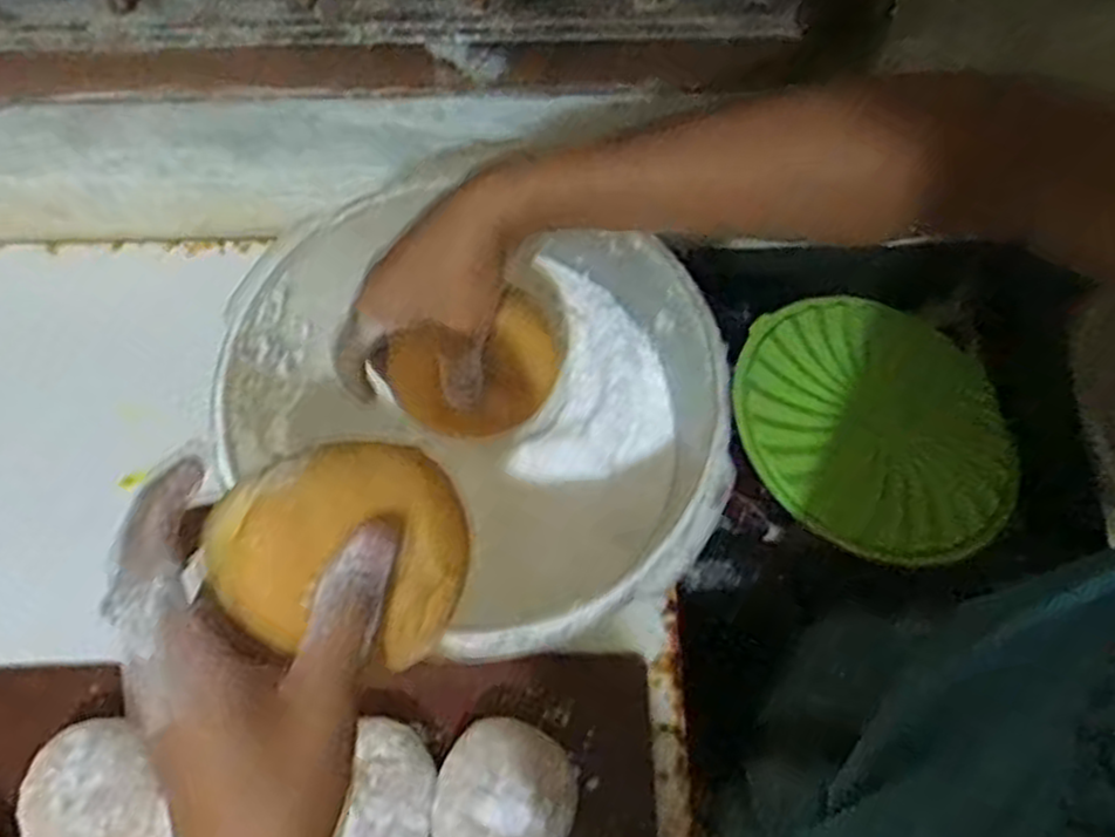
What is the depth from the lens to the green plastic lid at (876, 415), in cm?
75.6
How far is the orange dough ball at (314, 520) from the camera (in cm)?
30.9
